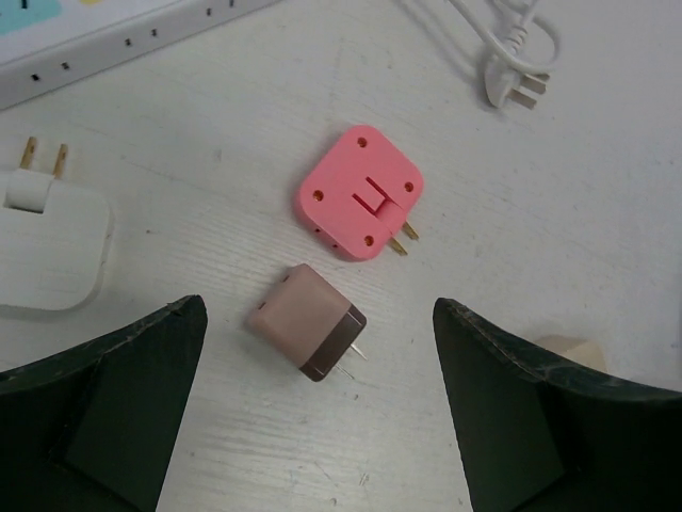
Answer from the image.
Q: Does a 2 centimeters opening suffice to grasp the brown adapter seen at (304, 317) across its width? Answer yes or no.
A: No.
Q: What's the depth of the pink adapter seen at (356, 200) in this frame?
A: I'd say 22.8 centimeters.
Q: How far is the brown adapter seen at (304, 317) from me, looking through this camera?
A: That's 19.8 centimeters.
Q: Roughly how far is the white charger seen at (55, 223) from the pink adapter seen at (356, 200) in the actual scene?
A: It comes to 14.1 centimeters.
